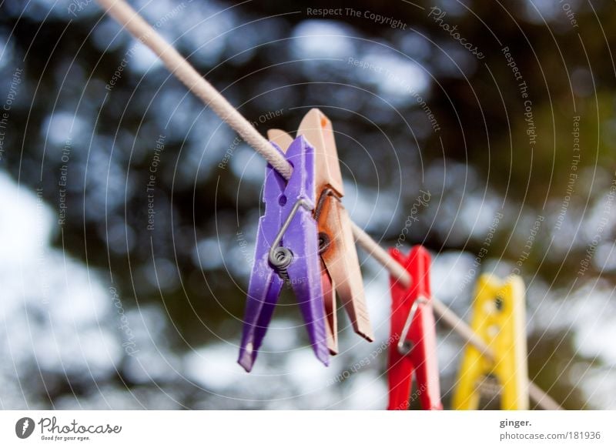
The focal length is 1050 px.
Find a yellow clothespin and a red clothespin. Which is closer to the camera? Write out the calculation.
Yellow clothespin: at (502, 343), depth ≈ 45.5 cm
Red clothespin: at (413, 336), depth ≈ 38.9 cm
Compare the depths: 38.9 < 45.5
Closer: red clothespin
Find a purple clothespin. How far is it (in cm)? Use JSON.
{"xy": [286, 254], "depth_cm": 32.1}
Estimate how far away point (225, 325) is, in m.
0.554
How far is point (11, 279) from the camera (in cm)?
51.7
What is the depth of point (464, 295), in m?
0.607
